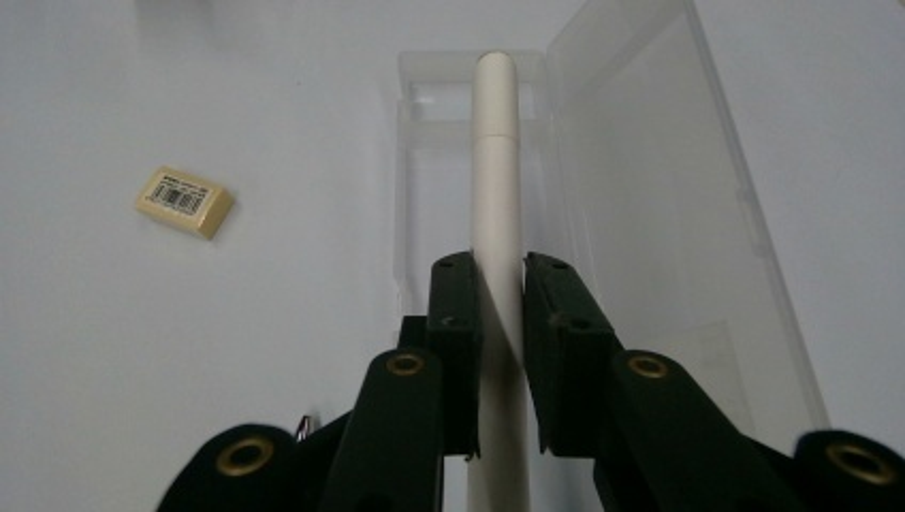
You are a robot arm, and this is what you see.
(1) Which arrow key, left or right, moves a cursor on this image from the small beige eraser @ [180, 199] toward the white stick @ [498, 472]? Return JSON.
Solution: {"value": "right"}
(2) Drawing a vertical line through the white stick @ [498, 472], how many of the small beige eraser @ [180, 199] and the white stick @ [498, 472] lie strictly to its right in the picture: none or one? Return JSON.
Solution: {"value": "none"}
